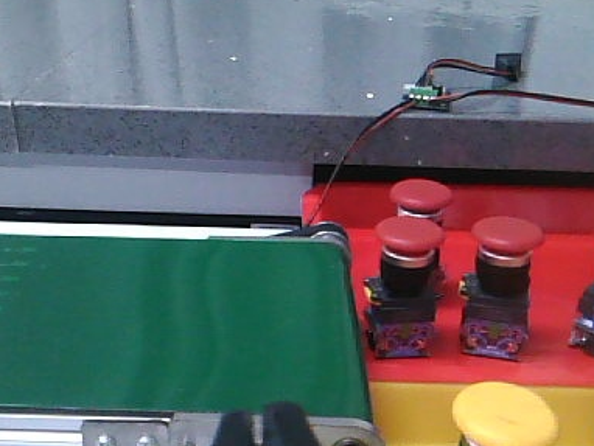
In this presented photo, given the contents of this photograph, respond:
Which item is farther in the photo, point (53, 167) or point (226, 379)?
point (53, 167)

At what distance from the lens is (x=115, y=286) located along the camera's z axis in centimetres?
36.9

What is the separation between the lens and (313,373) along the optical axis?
1.025 ft

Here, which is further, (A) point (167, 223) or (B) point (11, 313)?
(A) point (167, 223)

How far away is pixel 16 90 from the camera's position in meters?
0.580

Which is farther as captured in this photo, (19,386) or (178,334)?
(178,334)

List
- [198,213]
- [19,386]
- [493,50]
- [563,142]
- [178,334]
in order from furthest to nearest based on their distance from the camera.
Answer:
[493,50], [198,213], [563,142], [178,334], [19,386]

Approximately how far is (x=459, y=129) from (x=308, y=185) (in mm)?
119

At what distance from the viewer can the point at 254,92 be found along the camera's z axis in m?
0.597

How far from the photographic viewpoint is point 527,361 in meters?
0.444

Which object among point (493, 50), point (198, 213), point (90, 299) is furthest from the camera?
point (493, 50)

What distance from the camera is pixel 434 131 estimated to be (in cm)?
55.9

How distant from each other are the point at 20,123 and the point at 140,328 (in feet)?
0.927

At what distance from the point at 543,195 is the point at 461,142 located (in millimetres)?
84

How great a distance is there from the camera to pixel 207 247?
410 mm

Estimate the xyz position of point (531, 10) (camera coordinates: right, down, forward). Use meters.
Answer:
(0.289, -0.263, 0.988)

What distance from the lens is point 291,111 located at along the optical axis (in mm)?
558

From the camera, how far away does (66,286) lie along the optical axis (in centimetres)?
36.7

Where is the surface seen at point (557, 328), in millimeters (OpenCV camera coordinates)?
(159, 65, 478)

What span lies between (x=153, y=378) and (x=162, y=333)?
0.033 m

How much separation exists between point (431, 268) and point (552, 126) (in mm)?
196

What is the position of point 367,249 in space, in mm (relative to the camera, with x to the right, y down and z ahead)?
(52, 20, 570)
